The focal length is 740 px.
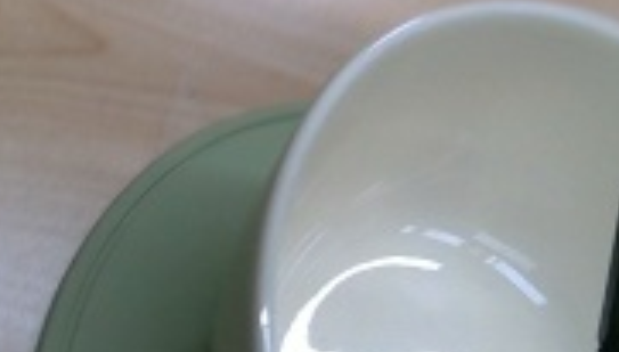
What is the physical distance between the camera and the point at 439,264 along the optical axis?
171mm

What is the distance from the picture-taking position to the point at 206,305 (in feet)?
0.495

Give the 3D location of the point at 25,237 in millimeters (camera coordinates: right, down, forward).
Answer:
(-57, 12, 144)

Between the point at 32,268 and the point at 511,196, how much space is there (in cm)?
10.2

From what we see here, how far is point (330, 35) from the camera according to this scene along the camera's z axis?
0.201 meters

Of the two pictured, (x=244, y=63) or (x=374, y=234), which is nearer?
(x=374, y=234)

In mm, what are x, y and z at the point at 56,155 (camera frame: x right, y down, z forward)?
(-54, -4, 154)

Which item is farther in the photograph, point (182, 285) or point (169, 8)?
point (169, 8)

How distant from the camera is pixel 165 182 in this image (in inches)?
6.19

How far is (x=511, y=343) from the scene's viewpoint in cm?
17.3

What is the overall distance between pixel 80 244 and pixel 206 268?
0.027 m

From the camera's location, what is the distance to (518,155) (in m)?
0.159

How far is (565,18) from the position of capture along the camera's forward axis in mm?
133

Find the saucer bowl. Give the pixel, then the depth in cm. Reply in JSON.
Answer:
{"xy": [535, 319], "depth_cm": 17.5}

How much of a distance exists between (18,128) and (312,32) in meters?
0.083

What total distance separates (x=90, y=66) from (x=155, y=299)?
0.186 ft

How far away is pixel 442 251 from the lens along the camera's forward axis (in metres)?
0.171

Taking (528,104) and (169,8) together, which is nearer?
(528,104)
